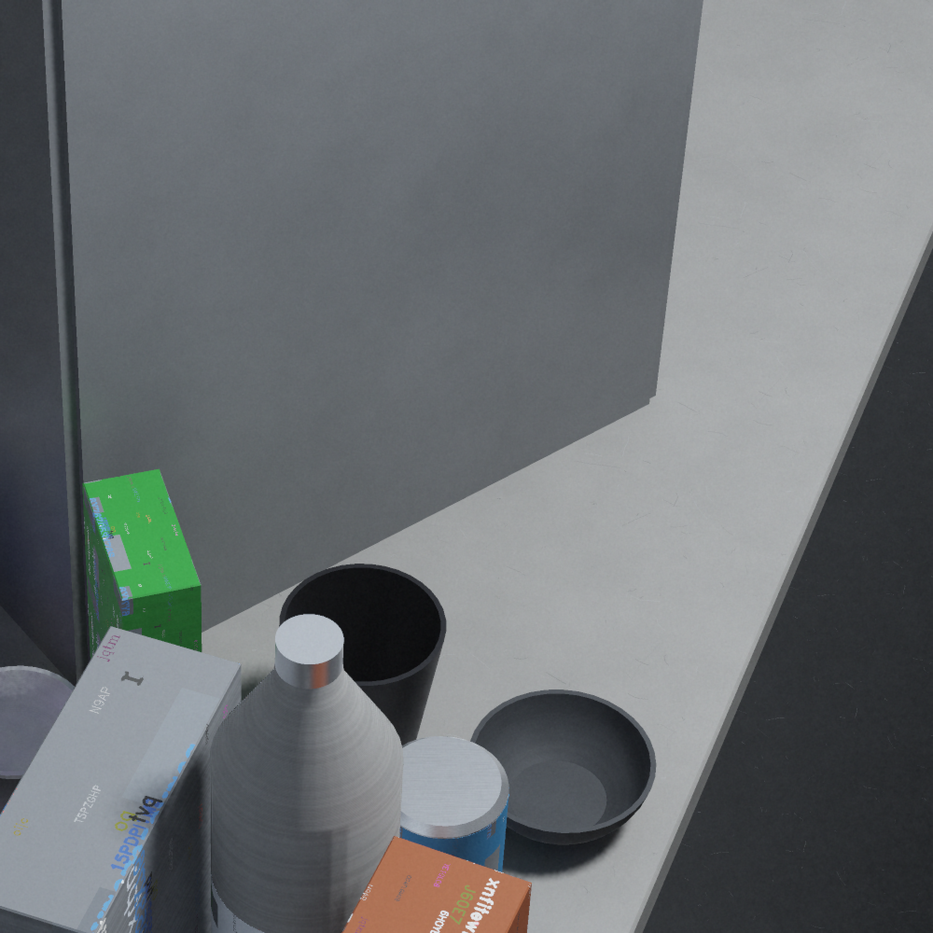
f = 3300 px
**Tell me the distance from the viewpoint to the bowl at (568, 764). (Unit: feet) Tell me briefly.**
It's roughly 5.9 ft from the lens.

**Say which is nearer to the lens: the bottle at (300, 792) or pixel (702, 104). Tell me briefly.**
That's the bottle at (300, 792).

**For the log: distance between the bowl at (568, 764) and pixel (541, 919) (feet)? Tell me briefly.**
~0.3 ft

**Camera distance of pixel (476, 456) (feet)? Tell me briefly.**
Maybe 6.3 ft.

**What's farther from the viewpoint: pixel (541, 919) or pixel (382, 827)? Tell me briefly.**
That's pixel (541, 919).

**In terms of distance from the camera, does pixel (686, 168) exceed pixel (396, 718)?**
Yes

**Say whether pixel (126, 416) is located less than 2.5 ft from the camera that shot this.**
No

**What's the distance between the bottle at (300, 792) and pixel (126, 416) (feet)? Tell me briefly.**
Roughly 1.0 ft.

